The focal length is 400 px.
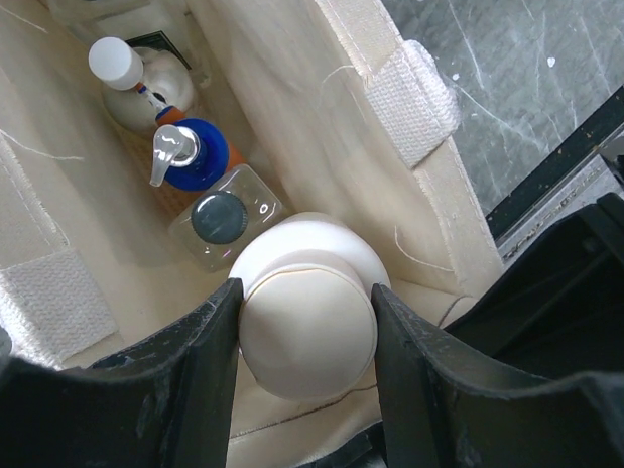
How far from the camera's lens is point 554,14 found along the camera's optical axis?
1.419ft

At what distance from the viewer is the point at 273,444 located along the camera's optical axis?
16.4 centimetres

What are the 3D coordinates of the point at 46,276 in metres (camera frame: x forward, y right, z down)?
(0.167, -0.113, 0.018)

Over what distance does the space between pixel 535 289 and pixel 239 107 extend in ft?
1.21

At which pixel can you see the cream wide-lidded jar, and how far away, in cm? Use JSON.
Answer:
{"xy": [309, 343], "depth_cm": 12.2}

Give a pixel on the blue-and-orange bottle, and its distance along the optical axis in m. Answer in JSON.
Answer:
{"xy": [192, 163], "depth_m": 0.284}

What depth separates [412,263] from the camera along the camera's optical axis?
21.8 centimetres

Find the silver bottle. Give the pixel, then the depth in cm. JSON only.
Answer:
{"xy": [129, 71], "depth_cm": 27.1}

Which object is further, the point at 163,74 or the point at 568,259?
the point at 163,74

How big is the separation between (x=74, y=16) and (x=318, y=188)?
0.21 metres

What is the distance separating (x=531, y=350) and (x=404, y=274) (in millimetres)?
121

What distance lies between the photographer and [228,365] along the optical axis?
111 mm

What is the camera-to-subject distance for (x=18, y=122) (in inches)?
7.77

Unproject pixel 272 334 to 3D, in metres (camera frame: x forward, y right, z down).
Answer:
(0.122, -0.012, 0.031)

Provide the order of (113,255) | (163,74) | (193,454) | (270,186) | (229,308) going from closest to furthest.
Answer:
(193,454), (229,308), (113,255), (163,74), (270,186)

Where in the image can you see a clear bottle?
(225, 220)

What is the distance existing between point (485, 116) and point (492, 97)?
0.074 ft

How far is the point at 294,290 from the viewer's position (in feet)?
0.40

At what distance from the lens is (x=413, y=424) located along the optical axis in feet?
0.27

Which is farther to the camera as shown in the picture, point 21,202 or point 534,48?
point 534,48

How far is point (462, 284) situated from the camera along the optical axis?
177 mm
